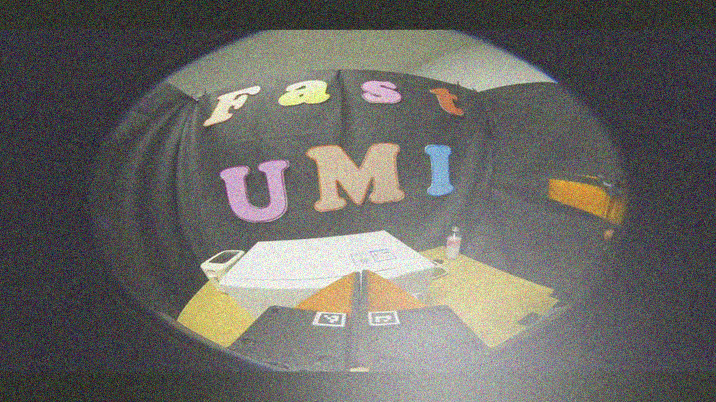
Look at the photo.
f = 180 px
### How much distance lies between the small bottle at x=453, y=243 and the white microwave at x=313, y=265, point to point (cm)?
60.0 cm

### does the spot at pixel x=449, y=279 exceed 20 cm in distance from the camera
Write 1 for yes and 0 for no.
1

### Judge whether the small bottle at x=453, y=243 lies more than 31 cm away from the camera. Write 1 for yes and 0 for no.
1

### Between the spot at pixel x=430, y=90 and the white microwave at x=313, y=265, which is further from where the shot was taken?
the spot at pixel x=430, y=90

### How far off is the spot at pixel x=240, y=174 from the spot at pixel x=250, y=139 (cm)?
16.9 cm

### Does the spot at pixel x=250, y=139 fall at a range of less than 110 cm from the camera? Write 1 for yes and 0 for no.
1

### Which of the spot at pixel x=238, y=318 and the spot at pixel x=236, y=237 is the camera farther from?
the spot at pixel x=236, y=237

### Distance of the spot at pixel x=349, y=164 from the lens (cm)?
66.6 cm

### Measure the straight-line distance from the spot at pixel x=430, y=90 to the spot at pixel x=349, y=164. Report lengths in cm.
67.1 cm

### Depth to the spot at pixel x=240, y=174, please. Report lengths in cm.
58.6 cm

